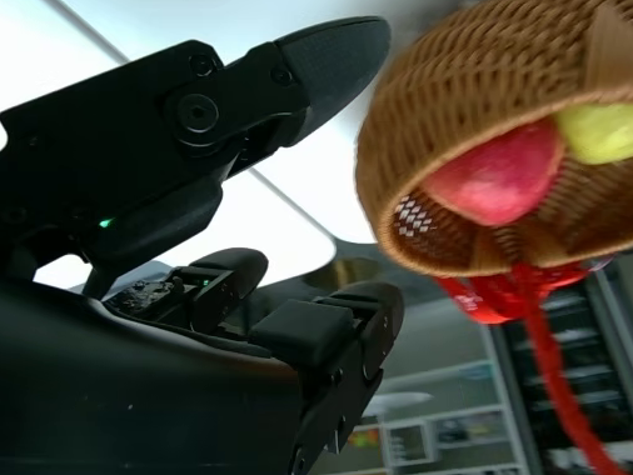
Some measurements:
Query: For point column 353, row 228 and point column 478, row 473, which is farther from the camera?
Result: Point column 478, row 473.
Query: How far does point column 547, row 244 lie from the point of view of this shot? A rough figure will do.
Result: 13 inches.
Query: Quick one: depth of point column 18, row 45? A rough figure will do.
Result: 9 inches.
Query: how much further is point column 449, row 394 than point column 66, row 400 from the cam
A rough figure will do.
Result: 126 inches.
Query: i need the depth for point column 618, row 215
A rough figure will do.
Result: 12 inches.
